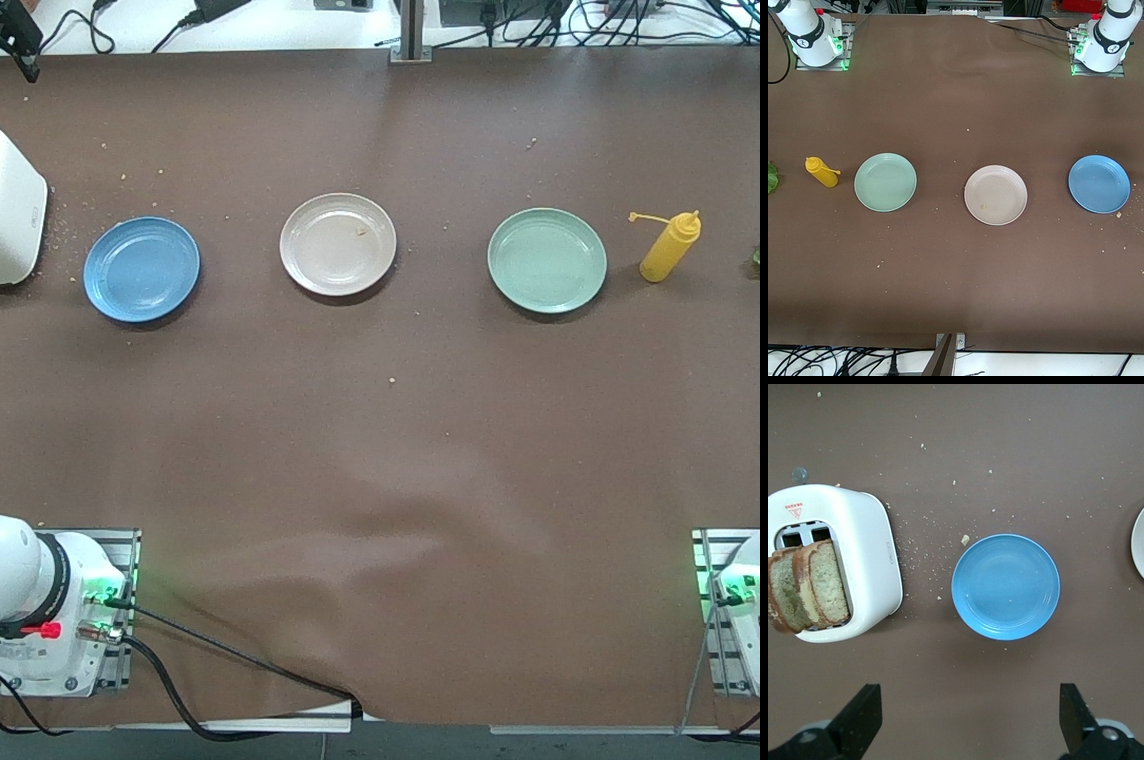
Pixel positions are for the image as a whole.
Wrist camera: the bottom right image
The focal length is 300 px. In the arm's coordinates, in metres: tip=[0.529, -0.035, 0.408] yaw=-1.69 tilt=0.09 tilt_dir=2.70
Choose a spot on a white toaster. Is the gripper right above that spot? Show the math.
White toaster: at (867, 541)
Going straight down, the gripper lands at: (991, 570)
Error right in the picture ≈ -0.179 m
Error up in the picture ≈ 0.067 m
Picture right, in the arm's axes = (cos(yaw), sin(yaw)) = (cos(-1.69), sin(-1.69)) = (-0.119, -0.993)
Picture up, in the arm's axes = (-sin(yaw), cos(yaw)) = (0.993, -0.119)
Move = error right × picture right + error up × picture up = -0.179 × (-0.119, -0.993) + 0.067 × (0.993, -0.119) = (0.088, 0.170) m
Goal = tip + move = (0.529, -0.035) + (0.088, 0.170) = (0.617, 0.135) m
Length of the move = √(0.088² + 0.170²) = 0.191 m
Lined up (within 0.02 m)? 0.191 ≥ 0.02, so no
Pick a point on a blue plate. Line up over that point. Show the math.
Blue plate: at (1005, 588)
Going straight down, the gripper lands at: (991, 570)
Error right in the picture ≈ 0.026 m
Error up in the picture ≈ -0.034 m
Picture right, in the arm's axes = (cos(yaw), sin(yaw)) = (cos(-1.69), sin(-1.69)) = (-0.119, -0.993)
Picture up, in the arm's axes = (-sin(yaw), cos(yaw)) = (0.993, -0.119)
Move = error right × picture right + error up × picture up = 0.026 × (-0.119, -0.993) + (-0.034) × (0.993, -0.119) = (-0.037, -0.022) m
Goal = tip + move = (0.529, -0.035) + (-0.037, -0.022) = (0.492, -0.057) m
Length of the move = √((-0.037)² + (-0.022)²) = 0.043 m
Lined up before moving (within 0.02 m)? 0.043 ≥ 0.02, so no
